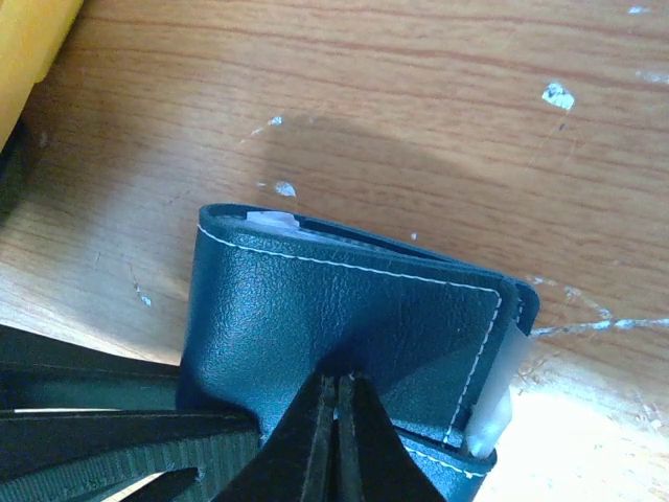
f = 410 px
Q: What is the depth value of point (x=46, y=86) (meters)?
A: I'd estimate 0.144 meters.
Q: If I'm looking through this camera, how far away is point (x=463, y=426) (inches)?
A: 3.5 inches or so.
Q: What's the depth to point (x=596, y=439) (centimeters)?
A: 9.5 centimeters from the camera.
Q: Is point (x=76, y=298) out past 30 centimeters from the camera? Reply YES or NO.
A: NO
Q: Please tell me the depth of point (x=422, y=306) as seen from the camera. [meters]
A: Looks like 0.084 meters.
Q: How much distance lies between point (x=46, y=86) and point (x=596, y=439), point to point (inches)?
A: Approximately 7.9 inches.
